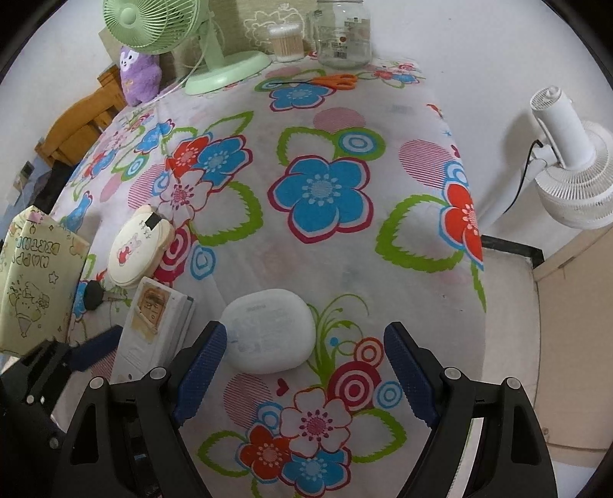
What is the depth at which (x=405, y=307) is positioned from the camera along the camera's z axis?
13.0cm

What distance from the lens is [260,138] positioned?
0.687 feet

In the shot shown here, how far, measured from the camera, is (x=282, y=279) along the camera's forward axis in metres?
0.147

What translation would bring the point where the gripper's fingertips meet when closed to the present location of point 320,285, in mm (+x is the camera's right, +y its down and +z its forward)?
(8, -23, 13)

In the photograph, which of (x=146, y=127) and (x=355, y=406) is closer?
(x=355, y=406)

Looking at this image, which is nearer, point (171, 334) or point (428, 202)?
point (171, 334)

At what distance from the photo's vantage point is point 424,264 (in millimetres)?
139

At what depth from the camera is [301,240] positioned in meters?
0.157

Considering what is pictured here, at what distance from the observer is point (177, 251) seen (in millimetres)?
167

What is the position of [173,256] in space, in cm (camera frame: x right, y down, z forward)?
(-10.4, -0.5, 16.7)

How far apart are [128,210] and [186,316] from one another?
16.1cm

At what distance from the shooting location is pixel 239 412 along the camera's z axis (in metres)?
0.117

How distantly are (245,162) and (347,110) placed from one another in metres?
0.126

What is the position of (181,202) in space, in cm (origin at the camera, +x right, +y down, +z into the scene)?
(-11.2, -5.4, 18.8)

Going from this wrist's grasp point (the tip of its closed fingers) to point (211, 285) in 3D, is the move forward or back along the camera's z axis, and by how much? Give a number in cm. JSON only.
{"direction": "forward", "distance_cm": 2.2}

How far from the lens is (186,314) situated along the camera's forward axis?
136mm

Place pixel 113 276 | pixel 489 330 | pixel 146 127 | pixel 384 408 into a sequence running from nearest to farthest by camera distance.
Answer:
pixel 384 408
pixel 113 276
pixel 146 127
pixel 489 330

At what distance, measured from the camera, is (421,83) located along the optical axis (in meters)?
0.240

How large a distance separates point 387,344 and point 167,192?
0.228 meters

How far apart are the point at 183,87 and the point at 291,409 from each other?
0.566 m

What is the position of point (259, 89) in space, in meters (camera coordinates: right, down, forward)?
(-0.065, -0.245, 0.266)

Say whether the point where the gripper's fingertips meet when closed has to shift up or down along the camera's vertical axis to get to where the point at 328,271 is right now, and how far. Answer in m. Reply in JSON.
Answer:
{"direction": "up", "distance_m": 0.031}

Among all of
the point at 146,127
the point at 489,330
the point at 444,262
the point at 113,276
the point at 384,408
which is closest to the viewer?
the point at 384,408

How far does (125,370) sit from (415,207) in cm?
23.6

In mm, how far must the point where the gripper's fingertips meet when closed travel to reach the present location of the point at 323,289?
26

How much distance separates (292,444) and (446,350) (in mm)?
107

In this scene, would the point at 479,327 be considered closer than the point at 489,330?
Yes
